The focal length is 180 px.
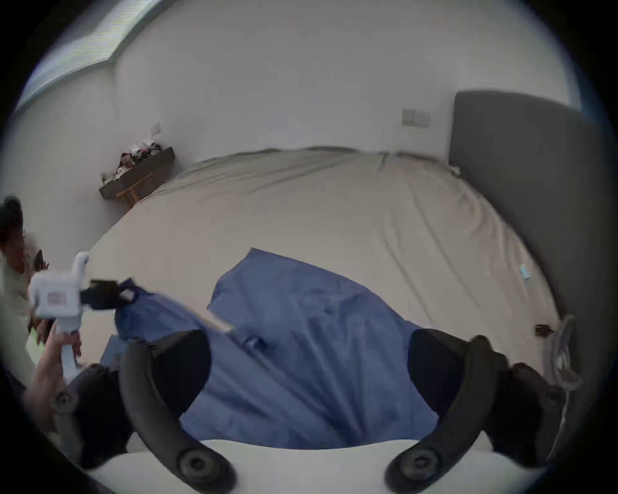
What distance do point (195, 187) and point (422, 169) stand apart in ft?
3.844

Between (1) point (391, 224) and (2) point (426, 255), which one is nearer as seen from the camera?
(2) point (426, 255)

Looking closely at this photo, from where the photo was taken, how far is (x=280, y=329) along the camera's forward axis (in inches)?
10.74

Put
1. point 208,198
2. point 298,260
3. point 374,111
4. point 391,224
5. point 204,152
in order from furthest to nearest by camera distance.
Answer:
point 204,152
point 374,111
point 208,198
point 391,224
point 298,260

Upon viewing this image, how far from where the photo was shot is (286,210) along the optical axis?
0.538 metres

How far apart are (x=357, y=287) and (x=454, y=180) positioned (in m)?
0.828

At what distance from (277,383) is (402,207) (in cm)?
54.6

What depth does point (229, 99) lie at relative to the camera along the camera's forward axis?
0.962 m

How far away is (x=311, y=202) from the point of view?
0.562 metres

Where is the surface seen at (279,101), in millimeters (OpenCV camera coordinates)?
(-191, -957, 946)

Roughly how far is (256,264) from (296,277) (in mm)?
100

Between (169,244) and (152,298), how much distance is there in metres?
0.213

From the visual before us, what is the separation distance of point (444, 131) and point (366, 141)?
1.776ft

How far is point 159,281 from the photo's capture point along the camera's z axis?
14.39 inches

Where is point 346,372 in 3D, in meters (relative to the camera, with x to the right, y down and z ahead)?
(0.052, 0.176, 0.215)

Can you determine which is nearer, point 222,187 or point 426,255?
point 426,255

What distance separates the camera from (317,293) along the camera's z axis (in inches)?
12.33

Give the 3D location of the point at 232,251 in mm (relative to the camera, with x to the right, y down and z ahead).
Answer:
(-188, 11, 426)

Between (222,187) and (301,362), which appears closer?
(301,362)

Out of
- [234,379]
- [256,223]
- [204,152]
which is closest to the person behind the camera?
[234,379]

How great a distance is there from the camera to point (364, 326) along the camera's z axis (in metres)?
0.262

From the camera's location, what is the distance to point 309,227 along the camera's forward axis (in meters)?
0.468

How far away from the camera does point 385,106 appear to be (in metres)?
0.828
